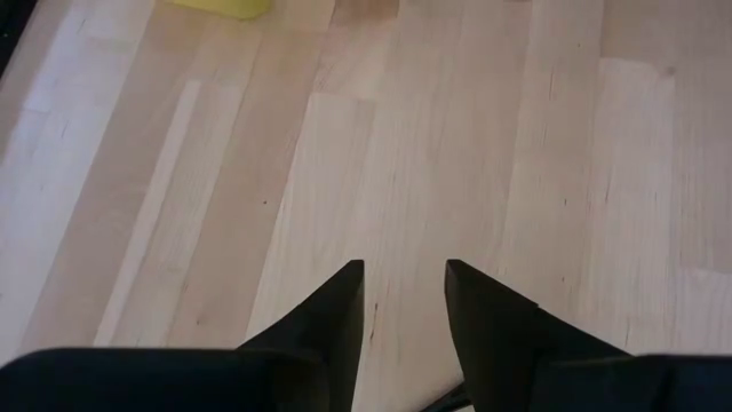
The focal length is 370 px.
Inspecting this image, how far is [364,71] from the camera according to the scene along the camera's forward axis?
257 mm

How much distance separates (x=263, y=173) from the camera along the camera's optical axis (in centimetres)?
24.6

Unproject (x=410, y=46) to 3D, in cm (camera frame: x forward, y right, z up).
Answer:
(25.8, 2.9, 11.4)

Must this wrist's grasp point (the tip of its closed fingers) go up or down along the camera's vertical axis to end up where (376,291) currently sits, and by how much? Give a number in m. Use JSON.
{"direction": "down", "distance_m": 0.030}

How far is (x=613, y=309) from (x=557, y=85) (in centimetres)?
14.4

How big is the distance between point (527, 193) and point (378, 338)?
126mm

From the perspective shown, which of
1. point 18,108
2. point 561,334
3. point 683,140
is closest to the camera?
point 561,334

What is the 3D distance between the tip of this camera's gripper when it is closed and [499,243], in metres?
0.132

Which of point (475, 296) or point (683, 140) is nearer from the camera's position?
point (475, 296)

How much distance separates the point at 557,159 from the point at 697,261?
9.5cm

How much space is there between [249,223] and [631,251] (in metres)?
0.233

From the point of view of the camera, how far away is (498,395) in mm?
72

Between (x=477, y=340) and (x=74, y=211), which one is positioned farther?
(x=74, y=211)

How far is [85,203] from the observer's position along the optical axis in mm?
253

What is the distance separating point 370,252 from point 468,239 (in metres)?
0.060

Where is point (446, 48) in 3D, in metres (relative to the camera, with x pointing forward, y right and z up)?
(0.255, 0.054, 0.112)

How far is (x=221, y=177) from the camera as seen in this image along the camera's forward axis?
0.248 m

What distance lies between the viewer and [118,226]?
247 millimetres

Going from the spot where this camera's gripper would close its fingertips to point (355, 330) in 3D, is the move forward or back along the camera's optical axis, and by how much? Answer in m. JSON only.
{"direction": "back", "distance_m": 0.027}

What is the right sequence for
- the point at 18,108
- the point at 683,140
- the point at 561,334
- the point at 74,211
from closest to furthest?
the point at 561,334 < the point at 683,140 < the point at 74,211 < the point at 18,108

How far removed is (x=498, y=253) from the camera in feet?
0.726

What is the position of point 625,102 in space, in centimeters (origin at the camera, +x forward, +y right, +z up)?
(23.5, 16.4, 6.9)

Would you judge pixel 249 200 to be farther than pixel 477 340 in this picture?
Yes

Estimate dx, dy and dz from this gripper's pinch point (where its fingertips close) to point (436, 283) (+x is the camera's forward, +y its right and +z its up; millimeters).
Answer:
(111, 30, -25)

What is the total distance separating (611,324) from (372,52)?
22.7 cm

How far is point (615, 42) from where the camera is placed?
0.805 ft

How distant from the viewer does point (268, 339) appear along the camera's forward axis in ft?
0.207
